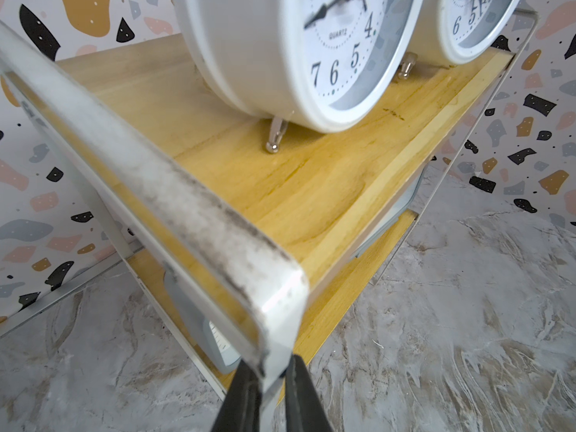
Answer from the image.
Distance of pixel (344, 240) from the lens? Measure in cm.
8.3 centimeters
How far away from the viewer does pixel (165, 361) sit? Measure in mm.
347 millimeters
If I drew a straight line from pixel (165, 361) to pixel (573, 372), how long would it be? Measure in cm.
58.4 centimeters
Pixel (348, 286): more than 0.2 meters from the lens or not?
yes
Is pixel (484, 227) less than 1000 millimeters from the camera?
yes
